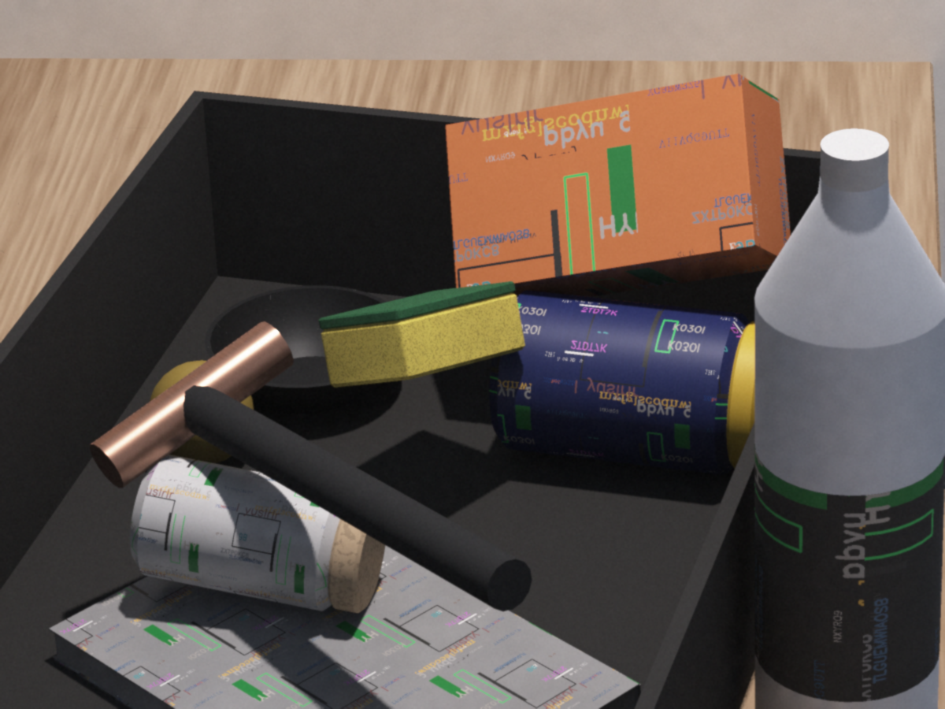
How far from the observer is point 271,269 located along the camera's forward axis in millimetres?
2189

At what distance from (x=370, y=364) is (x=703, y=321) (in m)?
0.183

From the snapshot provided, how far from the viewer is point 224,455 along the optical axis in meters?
2.004

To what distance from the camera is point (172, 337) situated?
2.137m

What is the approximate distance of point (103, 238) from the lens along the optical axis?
2.013 metres

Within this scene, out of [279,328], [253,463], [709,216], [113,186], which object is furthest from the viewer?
[113,186]

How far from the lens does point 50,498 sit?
77.92 inches

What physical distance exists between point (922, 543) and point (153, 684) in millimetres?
381

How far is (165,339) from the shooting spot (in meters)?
2.127

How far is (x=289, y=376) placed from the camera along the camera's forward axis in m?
2.091

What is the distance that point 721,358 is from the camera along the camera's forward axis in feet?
6.378

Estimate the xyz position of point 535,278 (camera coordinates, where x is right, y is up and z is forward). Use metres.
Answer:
(0.033, 0.040, 1.990)

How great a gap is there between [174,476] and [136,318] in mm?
242

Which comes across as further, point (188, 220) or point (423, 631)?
point (188, 220)

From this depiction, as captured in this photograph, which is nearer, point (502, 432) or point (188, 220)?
point (502, 432)

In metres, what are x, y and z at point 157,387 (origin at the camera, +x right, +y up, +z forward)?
(-0.169, -0.018, 2.005)

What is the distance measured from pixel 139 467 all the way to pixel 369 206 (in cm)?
34.4
